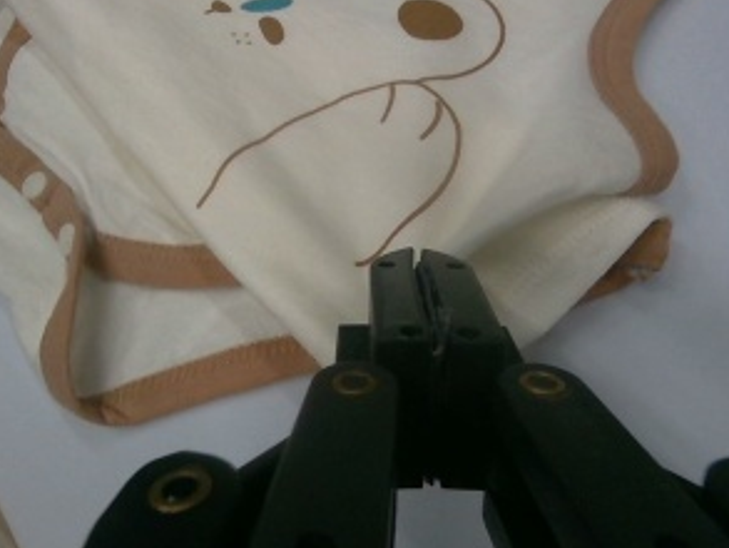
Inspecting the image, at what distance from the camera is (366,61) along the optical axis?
160mm

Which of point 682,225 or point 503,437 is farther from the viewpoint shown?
point 682,225

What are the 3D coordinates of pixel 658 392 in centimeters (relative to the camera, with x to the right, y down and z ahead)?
(6.4, 2.6, 11.8)

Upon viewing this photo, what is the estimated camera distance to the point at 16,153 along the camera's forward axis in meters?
0.167

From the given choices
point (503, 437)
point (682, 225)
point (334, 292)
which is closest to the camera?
point (503, 437)

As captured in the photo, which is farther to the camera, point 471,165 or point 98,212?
point 98,212

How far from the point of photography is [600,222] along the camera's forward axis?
11.1cm

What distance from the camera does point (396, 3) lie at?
169 mm

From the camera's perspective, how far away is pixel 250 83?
15.9 cm

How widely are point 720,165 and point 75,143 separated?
0.185 m

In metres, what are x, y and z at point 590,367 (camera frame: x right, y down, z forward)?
(0.051, 0.021, 0.122)

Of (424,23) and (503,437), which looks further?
(424,23)

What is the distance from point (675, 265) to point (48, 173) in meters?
0.176

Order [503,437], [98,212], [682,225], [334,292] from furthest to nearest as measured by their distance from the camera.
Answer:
1. [98,212]
2. [682,225]
3. [334,292]
4. [503,437]

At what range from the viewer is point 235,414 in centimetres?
12.9

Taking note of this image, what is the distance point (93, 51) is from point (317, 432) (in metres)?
0.155

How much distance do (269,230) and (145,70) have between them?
77 mm

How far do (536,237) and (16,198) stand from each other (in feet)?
0.495

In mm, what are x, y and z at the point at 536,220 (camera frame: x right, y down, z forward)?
(36, -11, 115)

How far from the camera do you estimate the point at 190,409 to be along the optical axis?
131mm

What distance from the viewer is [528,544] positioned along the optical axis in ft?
0.208

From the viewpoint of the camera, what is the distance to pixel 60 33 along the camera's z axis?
6.71 inches

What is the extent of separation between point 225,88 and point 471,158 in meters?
0.075
